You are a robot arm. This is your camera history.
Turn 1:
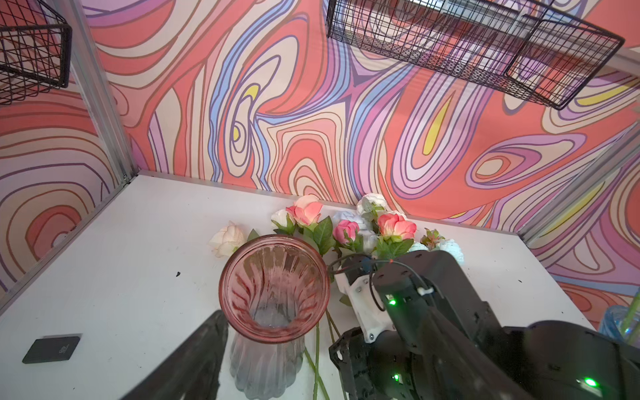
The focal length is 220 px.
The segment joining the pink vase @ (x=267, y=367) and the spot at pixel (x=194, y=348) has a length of two hundred eighteen millimetres.
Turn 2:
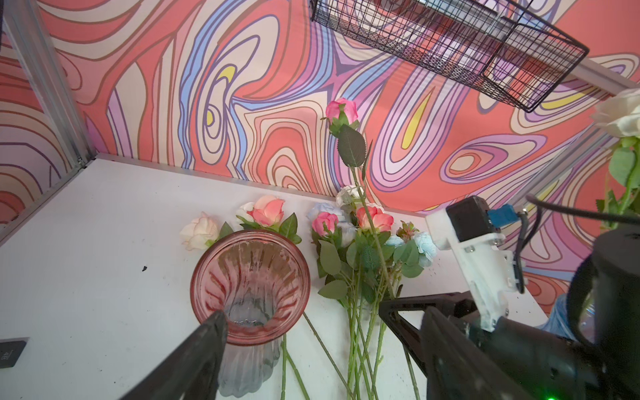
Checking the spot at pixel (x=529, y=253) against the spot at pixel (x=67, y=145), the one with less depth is the spot at pixel (x=67, y=145).
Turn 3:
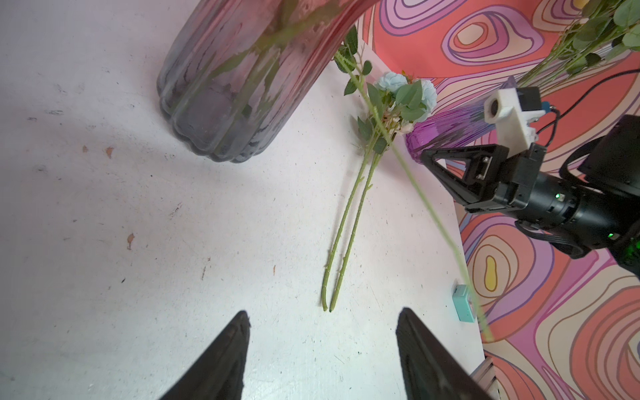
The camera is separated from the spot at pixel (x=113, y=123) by one hundred seventy-one millimetres.
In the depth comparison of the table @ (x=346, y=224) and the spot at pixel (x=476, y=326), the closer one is the table @ (x=346, y=224).
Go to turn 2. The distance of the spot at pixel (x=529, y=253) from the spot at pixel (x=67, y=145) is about one thousand two hundred thirty-seven millimetres.
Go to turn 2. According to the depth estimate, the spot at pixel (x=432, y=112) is five hundred forty-three millimetres from the camera.
